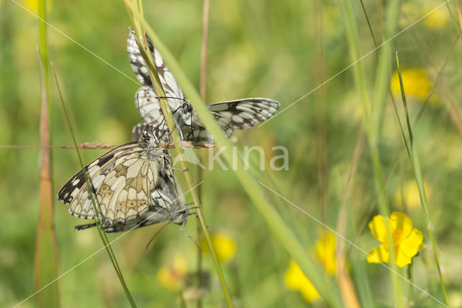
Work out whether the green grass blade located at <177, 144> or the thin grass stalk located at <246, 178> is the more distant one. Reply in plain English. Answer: Of the green grass blade located at <177, 144> and the thin grass stalk located at <246, 178>, the camera is farther from the green grass blade.
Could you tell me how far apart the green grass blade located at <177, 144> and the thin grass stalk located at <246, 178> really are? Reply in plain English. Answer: The estimated distance from the thin grass stalk located at <246, 178> to the green grass blade located at <177, 144> is 3.0 centimetres.
